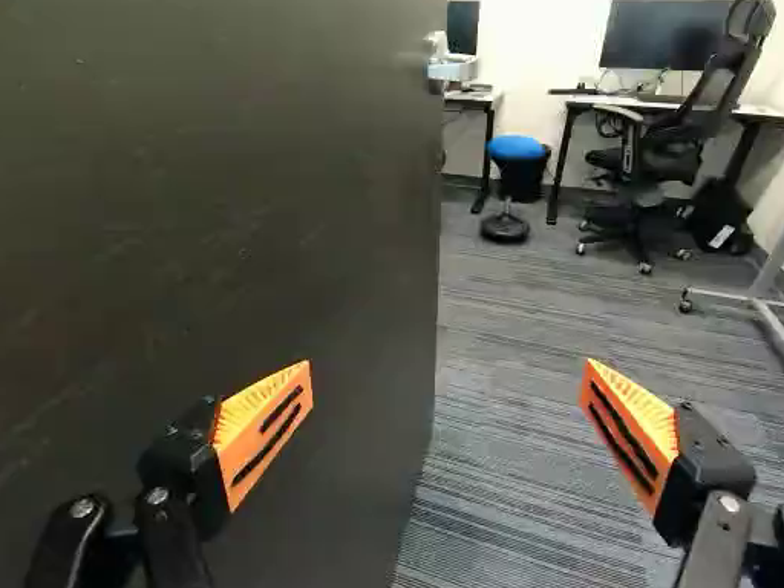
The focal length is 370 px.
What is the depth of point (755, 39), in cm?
152.0
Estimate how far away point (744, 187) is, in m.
2.372
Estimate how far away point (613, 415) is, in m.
0.150
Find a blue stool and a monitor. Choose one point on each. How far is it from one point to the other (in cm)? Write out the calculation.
Blue stool: pixel (519, 156), depth ≈ 196.7 cm
Monitor: pixel (653, 34), depth ≈ 210.3 cm
Difference across the image ≈ 111.9 cm
Depth difference = 210.3 - 196.7 = 13.6 cm
Straight-line distance = sqrt(difference across the image^2 + depth difference^2) = sqrt(111.9^2 + 13.6^2) = 112.7 cm
